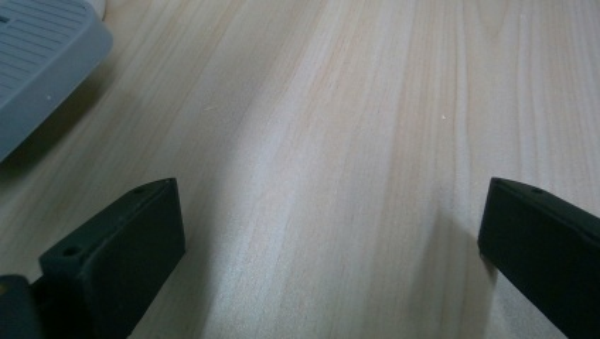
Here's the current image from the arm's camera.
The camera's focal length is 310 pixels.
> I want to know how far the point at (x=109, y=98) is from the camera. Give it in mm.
Depth: 124 mm.
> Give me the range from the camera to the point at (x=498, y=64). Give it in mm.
133 mm from the camera.
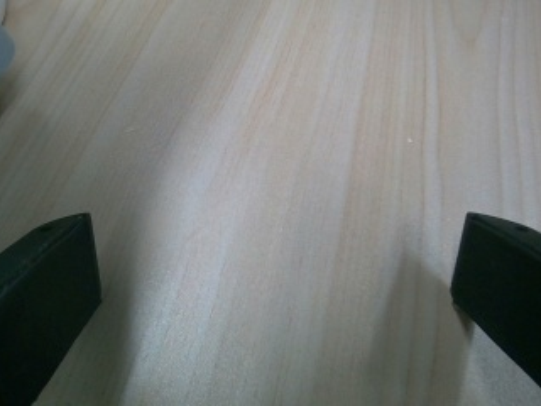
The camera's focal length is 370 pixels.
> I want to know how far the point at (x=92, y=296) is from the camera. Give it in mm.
Depth: 80 mm.
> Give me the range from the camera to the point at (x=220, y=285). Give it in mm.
97 mm from the camera.
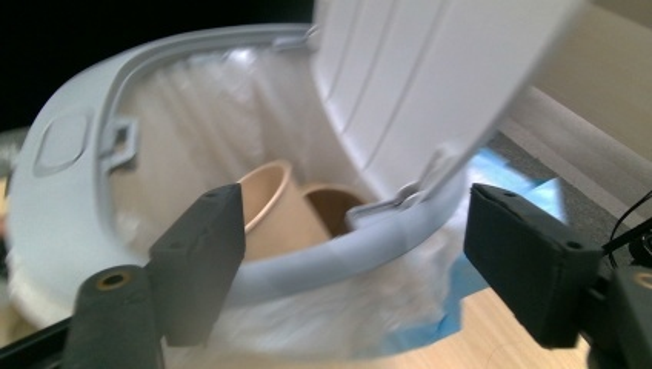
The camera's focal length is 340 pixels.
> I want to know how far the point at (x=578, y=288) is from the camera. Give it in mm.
Depth: 66 mm.
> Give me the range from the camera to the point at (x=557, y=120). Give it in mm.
1517 mm from the camera.
